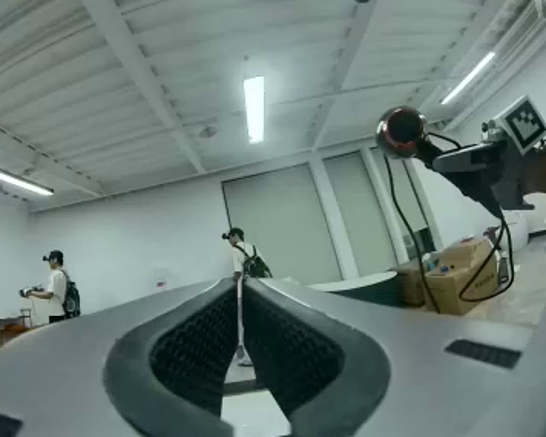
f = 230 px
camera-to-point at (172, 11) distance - 1.06 m
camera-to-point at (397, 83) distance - 2.65 m
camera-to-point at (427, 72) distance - 2.62 m
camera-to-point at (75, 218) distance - 3.37 m
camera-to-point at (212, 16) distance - 1.20 m
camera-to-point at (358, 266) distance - 3.82 m
